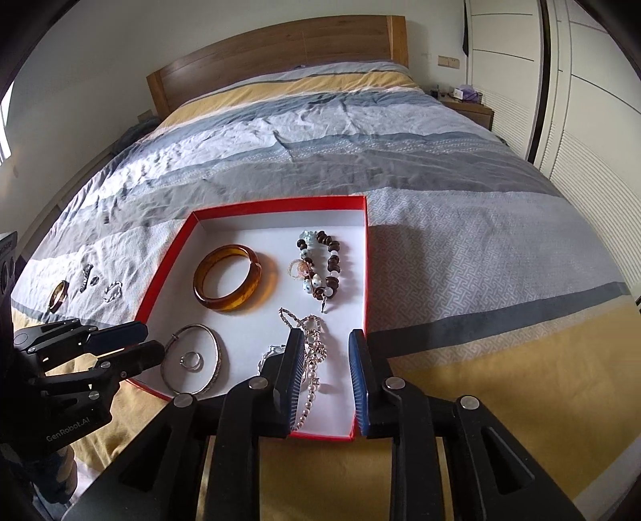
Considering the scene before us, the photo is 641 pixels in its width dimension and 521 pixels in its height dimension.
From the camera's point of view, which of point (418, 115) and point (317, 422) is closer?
point (317, 422)

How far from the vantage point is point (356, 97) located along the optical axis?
0.779 meters

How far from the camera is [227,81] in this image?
1196 millimetres

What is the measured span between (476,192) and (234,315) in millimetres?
330

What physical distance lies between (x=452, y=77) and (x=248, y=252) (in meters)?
1.938

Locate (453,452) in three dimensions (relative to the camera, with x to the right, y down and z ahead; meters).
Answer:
(0.038, 0.054, 0.052)

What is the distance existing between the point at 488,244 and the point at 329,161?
27.4cm

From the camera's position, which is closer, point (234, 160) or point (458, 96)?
point (234, 160)

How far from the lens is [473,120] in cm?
110.7

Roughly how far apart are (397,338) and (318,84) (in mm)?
1265

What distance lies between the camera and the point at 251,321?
205mm

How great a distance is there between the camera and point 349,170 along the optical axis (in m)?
0.339

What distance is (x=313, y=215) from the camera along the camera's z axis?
0.818 ft

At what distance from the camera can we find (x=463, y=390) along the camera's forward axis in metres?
0.140

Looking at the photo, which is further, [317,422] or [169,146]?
[169,146]

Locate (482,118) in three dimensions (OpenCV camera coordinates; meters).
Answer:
(0.969, -0.963, 1.085)

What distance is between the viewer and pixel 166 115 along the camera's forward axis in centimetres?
131.1
